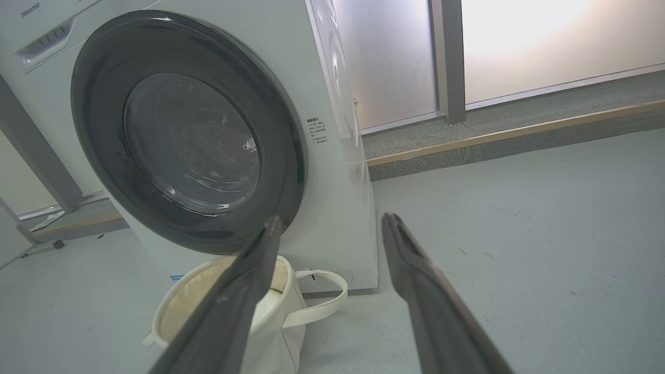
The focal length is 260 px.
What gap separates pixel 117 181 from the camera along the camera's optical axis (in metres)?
0.556

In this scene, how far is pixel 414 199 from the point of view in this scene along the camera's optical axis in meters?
1.017

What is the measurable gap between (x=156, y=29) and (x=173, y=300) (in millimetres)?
546

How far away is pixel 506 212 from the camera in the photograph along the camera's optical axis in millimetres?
814

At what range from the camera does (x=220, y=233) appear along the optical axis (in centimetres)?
58.8

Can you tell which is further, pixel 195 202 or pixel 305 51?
pixel 195 202

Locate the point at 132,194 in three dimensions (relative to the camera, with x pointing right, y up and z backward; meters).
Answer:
(-0.449, -0.018, -0.573)

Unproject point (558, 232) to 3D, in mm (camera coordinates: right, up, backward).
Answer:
(629, -129, -686)

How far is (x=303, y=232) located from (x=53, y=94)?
59.5cm

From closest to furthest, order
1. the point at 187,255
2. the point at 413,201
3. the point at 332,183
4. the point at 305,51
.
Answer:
the point at 305,51, the point at 332,183, the point at 187,255, the point at 413,201

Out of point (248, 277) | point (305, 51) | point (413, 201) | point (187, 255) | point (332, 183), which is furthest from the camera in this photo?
point (413, 201)

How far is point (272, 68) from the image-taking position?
431 mm

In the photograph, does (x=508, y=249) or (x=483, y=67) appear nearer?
(x=508, y=249)

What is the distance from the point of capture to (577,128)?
101.2 centimetres

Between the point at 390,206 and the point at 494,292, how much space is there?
1.571ft

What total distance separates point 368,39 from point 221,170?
3.352ft

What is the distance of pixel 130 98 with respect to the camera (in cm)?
50.3

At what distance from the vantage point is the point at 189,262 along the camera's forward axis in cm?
70.5

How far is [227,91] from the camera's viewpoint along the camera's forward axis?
44.7 centimetres

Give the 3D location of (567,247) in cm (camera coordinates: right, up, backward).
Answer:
(61.1, -15.8, -63.8)

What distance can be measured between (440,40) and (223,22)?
107.0cm

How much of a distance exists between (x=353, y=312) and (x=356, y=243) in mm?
197

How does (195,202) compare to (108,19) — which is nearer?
(108,19)
